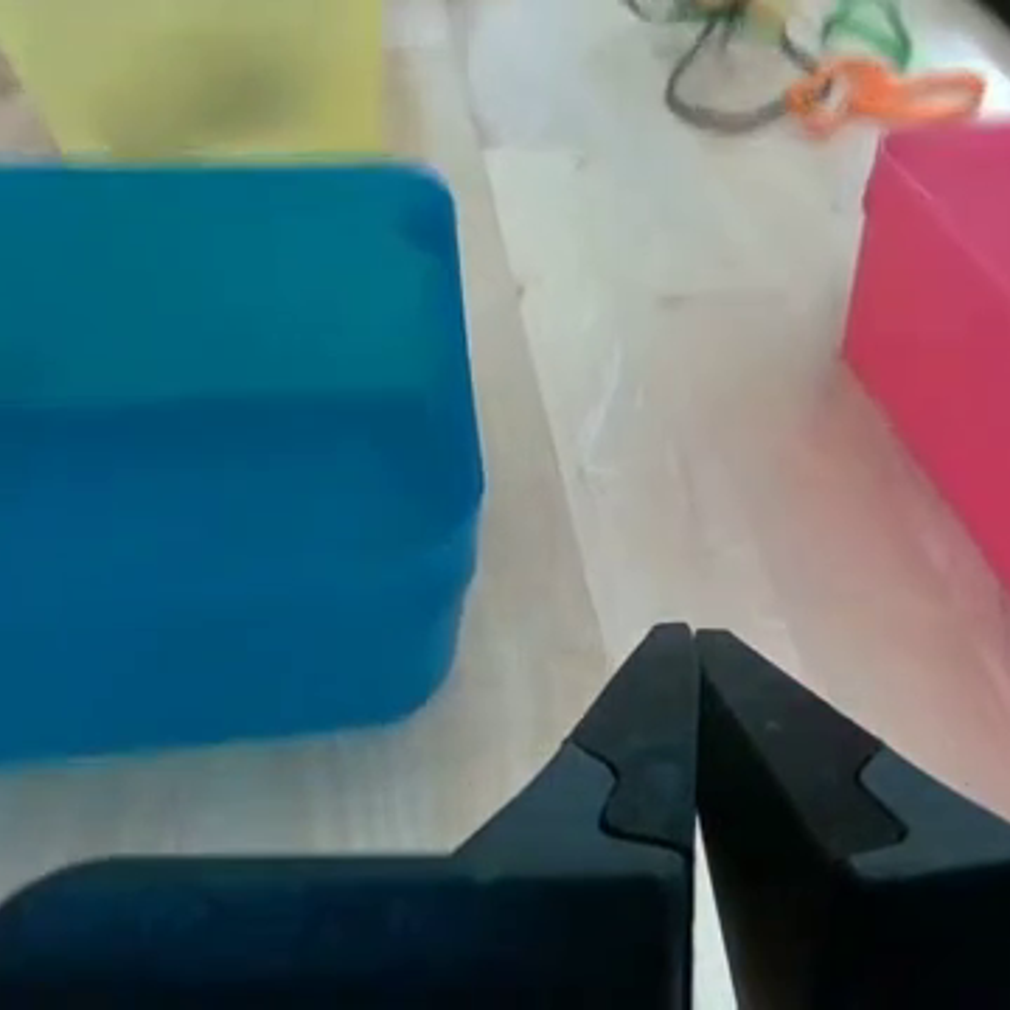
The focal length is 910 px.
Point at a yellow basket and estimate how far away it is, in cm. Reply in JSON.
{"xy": [161, 79], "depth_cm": 30.2}
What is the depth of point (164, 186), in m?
0.216
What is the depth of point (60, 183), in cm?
21.1
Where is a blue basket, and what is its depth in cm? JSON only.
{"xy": [96, 447], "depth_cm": 24.3}
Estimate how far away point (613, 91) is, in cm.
40.7
